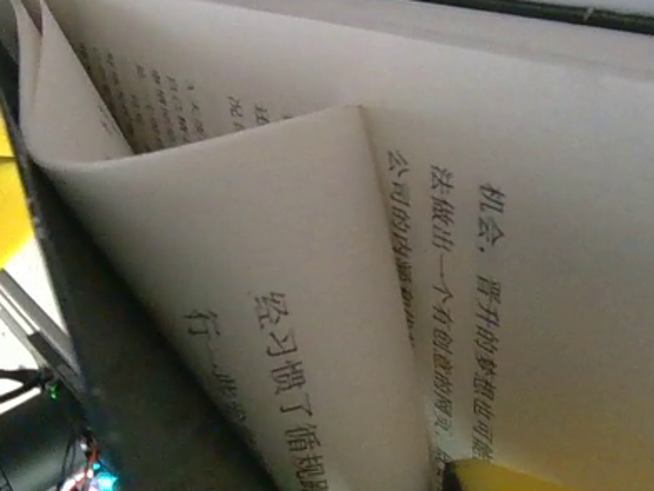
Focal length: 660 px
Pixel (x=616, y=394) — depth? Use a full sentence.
By my estimate, pixel (x=616, y=394) is 6.8 cm from the camera.
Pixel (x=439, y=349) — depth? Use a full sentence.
By my estimate, pixel (x=439, y=349) is 9.0 cm from the camera.
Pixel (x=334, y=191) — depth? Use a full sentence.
By my estimate, pixel (x=334, y=191) is 7.0 cm from the camera.
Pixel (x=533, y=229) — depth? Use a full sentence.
By my estimate, pixel (x=533, y=229) is 6.7 cm from the camera.
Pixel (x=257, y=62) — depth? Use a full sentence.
By my estimate, pixel (x=257, y=62) is 9.5 cm from the camera.
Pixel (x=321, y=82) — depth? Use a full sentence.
By my estimate, pixel (x=321, y=82) is 8.5 cm from the camera.
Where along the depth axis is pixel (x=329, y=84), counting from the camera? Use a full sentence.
From the lens, pixel (x=329, y=84) is about 8.3 cm away.
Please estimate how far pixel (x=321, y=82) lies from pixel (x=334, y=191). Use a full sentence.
Taking depth into account, pixel (x=321, y=82) and pixel (x=334, y=191) are 2.1 cm apart.
